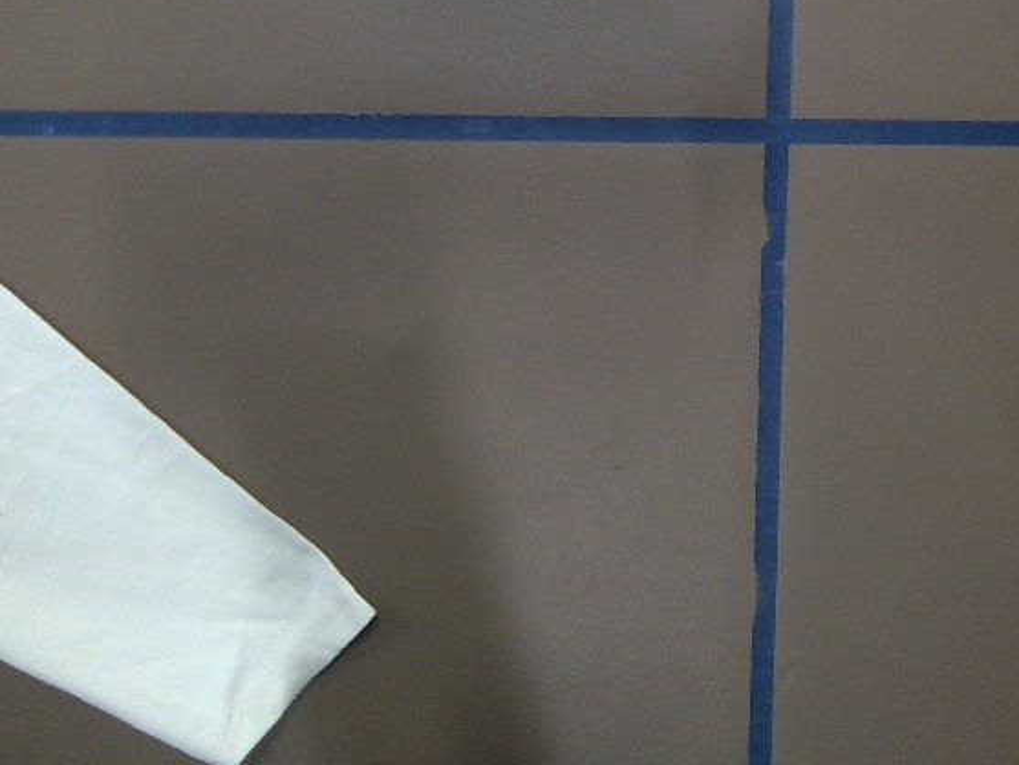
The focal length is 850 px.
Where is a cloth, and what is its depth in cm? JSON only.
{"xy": [160, 595], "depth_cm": 34.7}
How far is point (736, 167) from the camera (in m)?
0.342
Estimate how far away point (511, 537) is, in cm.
35.2
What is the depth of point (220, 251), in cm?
33.8
